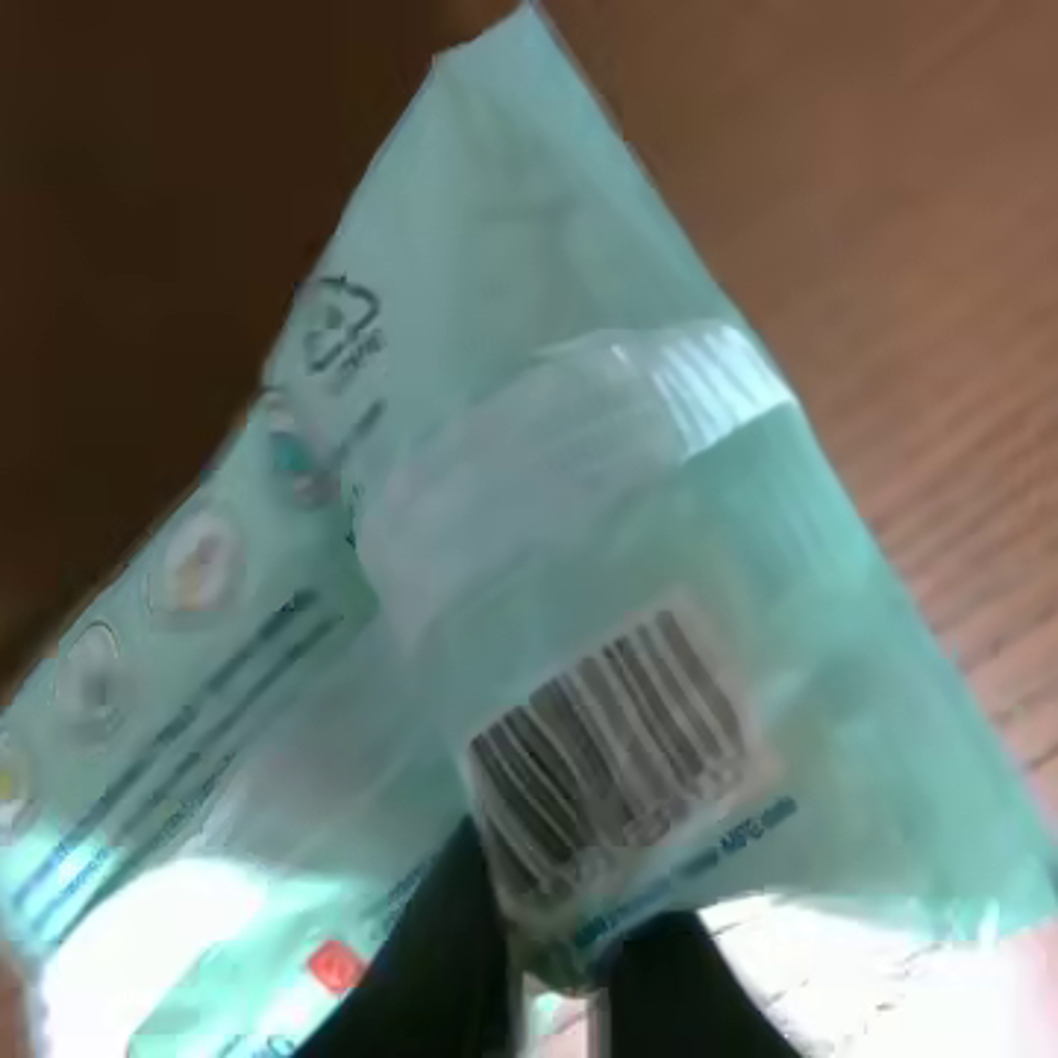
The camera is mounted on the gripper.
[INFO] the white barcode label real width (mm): 15
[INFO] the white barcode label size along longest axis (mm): 23
